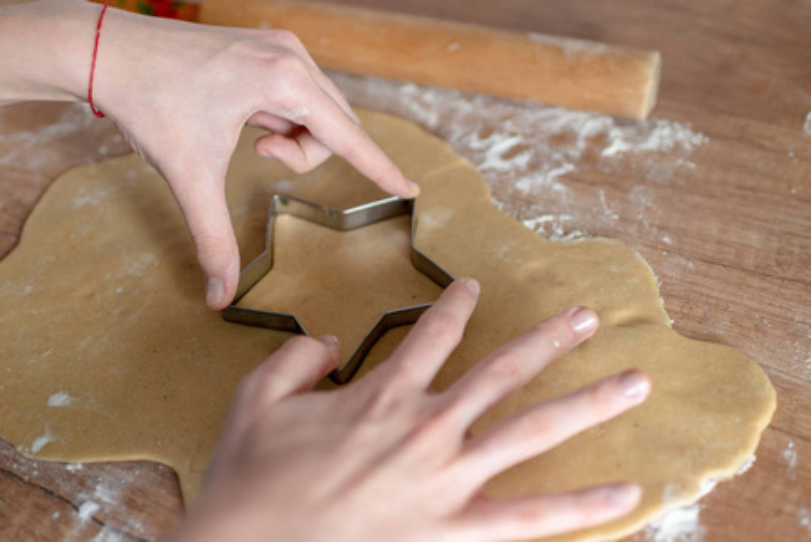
Determine the physical width of the metal cookie cutter at (338,224). Give it in centimetres.
It measures about 8.8 cm.
At what distance from the camera does the metal cookie cutter at (338,224) appear, in centimetres?
It's roughly 48.0 cm from the lens.
